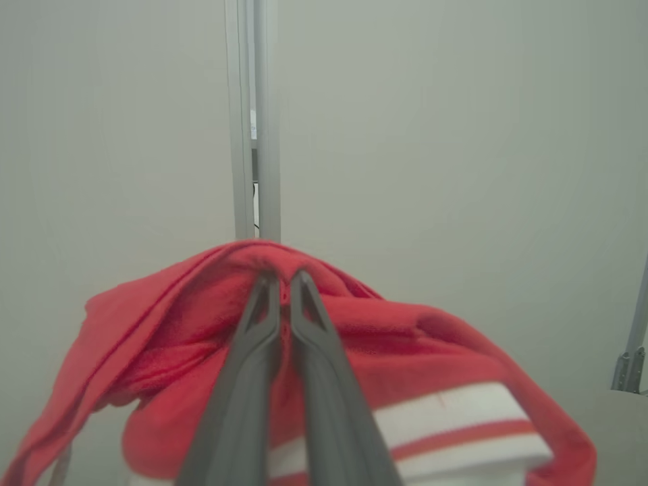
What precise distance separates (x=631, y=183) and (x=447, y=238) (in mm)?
514

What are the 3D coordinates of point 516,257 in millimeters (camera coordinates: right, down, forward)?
(398, 31, 733)

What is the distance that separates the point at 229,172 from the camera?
1.635ft

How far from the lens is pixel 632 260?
34.27 inches

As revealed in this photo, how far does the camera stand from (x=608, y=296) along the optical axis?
86.0cm

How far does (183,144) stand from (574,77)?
2.497 feet

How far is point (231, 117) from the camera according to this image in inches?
19.21

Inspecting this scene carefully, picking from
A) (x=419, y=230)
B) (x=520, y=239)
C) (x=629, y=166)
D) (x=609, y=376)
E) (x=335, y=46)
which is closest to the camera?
(x=335, y=46)

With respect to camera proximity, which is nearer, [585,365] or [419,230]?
[419,230]

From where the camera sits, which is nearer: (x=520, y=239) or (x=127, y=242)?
(x=127, y=242)

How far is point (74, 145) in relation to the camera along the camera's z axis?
414 millimetres

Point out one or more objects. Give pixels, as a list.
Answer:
- red garment (399, 364)

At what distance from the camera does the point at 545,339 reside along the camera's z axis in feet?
2.647

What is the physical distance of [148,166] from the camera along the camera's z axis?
453mm

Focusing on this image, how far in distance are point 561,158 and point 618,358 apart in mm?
598

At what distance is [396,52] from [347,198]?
0.817 ft

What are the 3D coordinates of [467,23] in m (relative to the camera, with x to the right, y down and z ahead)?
(0.244, -0.377, 0.602)

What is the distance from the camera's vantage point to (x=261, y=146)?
0.519 meters
